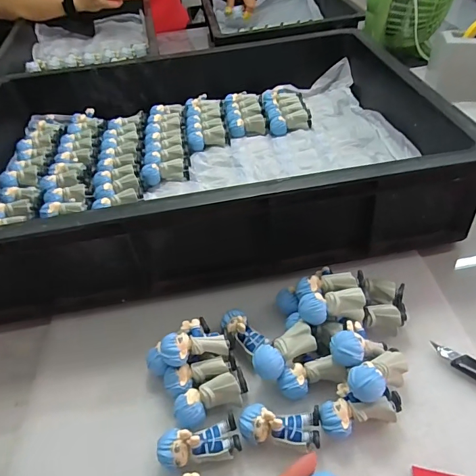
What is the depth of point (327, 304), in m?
0.340
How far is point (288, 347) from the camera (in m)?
0.328
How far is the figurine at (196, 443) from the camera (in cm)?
30.7
